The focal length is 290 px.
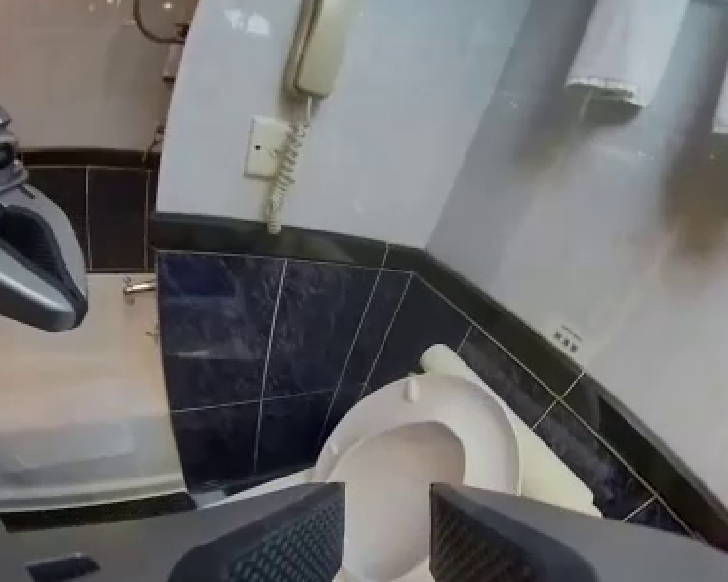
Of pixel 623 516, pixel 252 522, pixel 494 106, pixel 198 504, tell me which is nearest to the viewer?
pixel 252 522

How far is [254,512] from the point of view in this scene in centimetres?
6.6

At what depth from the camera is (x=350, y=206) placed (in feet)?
1.913

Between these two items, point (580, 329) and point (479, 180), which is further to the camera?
point (479, 180)

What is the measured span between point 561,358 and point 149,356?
107.6cm

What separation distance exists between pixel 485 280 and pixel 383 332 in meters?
0.349

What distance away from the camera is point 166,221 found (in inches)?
17.04

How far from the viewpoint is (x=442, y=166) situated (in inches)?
24.81

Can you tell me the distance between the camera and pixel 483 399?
36.2cm

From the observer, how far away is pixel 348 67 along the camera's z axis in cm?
44.5

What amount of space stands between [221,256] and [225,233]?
0.044 meters

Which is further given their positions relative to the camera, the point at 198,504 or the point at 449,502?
the point at 198,504

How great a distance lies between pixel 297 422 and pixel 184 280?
575 mm

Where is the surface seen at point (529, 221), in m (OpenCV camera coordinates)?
(0.305, -0.137, 0.503)

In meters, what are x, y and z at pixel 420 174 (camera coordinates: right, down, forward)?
(0.117, -0.251, 0.617)

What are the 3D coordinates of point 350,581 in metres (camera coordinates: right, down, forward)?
(-0.038, 0.536, 0.394)

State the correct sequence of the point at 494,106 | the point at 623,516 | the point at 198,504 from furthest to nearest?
the point at 198,504
the point at 494,106
the point at 623,516

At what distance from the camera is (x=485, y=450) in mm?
335

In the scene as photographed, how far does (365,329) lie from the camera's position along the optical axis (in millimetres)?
789

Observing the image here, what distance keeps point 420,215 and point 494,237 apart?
0.597 ft

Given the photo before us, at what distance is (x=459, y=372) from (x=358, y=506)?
33.8 centimetres

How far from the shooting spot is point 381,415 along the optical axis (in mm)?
469
